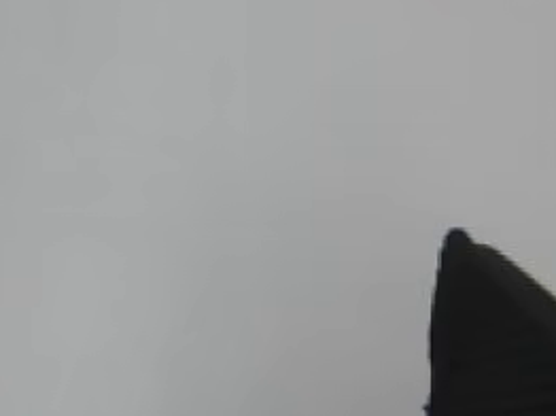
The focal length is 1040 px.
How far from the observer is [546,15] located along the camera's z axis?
545mm

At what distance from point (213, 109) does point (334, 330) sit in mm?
126

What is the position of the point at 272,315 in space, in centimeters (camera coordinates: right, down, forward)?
(-0.2, 4.2, 41.8)

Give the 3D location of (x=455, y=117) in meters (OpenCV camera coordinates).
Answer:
(0.082, -0.043, 0.494)

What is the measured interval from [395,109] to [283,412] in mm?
166

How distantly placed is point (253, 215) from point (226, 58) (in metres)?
0.098

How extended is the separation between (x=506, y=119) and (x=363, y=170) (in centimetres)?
7.7

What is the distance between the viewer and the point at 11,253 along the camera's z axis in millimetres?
425

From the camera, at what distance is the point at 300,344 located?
0.412m

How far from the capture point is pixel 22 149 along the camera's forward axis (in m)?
0.459

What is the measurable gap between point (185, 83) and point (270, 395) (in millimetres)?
166

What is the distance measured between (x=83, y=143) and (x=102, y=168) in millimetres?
17

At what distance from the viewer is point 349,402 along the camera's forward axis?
0.399 m

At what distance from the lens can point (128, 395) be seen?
1.283 ft

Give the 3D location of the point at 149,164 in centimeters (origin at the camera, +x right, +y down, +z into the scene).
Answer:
(-5.7, -1.9, 46.1)

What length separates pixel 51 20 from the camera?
1.687 ft

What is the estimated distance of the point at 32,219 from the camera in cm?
43.6

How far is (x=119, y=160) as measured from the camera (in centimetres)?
46.0
